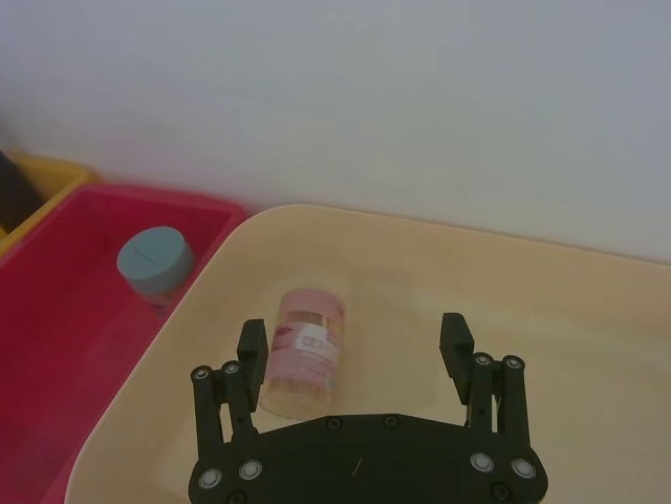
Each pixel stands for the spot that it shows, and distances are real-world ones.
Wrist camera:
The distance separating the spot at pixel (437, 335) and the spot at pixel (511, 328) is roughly 5.4cm.
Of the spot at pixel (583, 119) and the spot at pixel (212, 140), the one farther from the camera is the spot at pixel (212, 140).
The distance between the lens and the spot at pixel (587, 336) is 29.4cm.
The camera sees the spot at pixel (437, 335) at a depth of 31.2cm.
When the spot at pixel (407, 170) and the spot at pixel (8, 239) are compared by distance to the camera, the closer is the spot at pixel (407, 170).
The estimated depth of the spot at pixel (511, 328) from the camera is 30.5cm.
